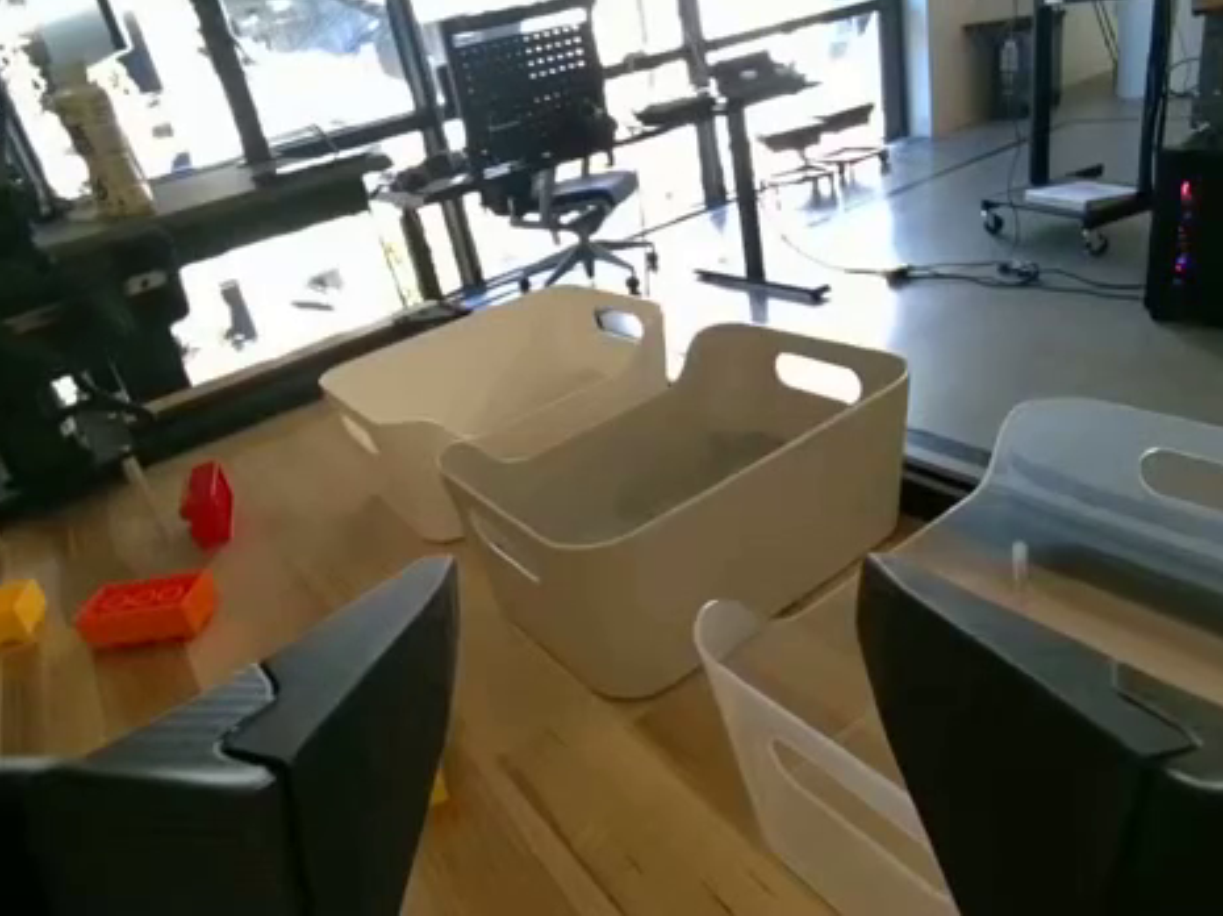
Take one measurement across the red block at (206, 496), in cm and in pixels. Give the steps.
Actual size ~ 5.4 cm
Edges: (206, 464), (206, 548)
Apparent size = 548 - 464 = 84 px
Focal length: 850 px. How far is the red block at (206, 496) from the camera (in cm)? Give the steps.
Distance from the camera = focal length * actual size / apparent size = 850 * 5.4 / 84 = 54.6 cm
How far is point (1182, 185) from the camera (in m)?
2.384
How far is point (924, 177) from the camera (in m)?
4.242
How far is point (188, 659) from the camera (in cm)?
43.6
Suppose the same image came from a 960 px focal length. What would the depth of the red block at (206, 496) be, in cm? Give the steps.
Distance from the camera = focal length * actual size / apparent size = 960 * 5.4 / 84 = 61.7 cm
